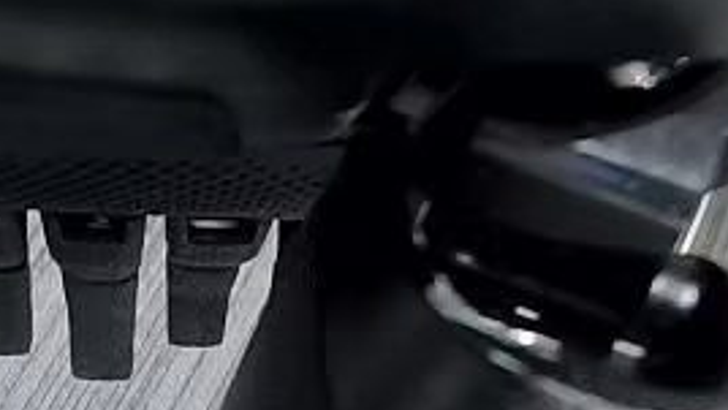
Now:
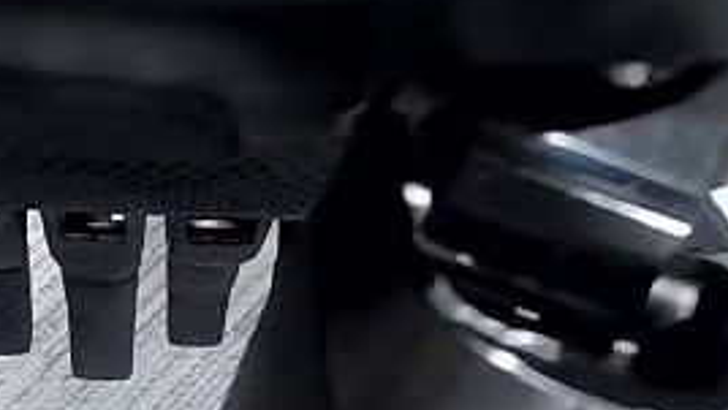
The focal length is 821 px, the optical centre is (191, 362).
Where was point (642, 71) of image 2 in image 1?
on the gripper
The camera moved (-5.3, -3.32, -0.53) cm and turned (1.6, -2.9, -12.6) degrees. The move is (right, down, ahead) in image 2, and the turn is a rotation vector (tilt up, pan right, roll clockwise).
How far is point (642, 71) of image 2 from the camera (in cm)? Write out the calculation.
Match in image 1: it moves with the camera, so can't triangulate
Depth ≈ 5.5 cm
